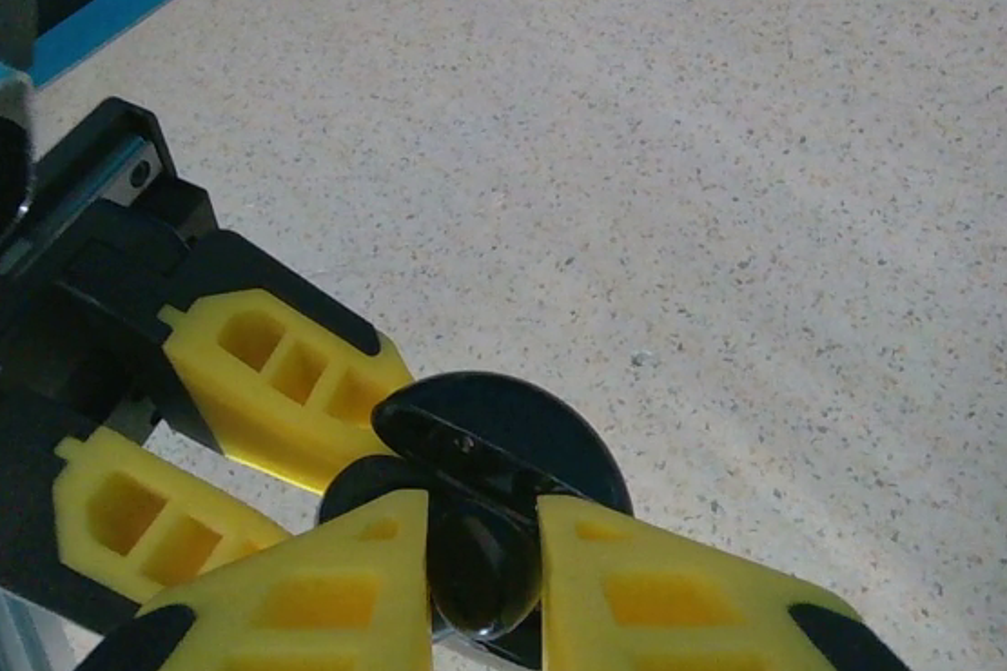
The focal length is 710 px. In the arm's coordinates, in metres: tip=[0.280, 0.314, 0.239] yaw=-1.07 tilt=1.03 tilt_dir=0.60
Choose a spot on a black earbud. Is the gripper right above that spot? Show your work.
Black earbud: pixel (485, 566)
Going straight down, the gripper lands at: (486, 530)
Offset right in the picture ≈ 0.000 m
Offset up in the picture ≈ -0.004 m
Picture right, in the arm's axes = (cos(yaw), sin(yaw)) = (cos(-1.07), sin(-1.07)) = (0.480, -0.877)
Picture up, in the arm's axes = (-sin(yaw), cos(yaw)) = (0.877, 0.480)
Move = offset right · picture right + offset up · picture up = 0.000 · (0.480, -0.877) + (-0.004) · (0.877, 0.480) = (-0.004, -0.002) m
Target = tip + move = (0.280, 0.314) + (-0.004, -0.002) = (0.276, 0.312) m
Length of the move = √((-0.004)² + (-0.002)²) = 0.004 m
Lined up (within 0.02 m)? 0.004 < 0.02, so yes
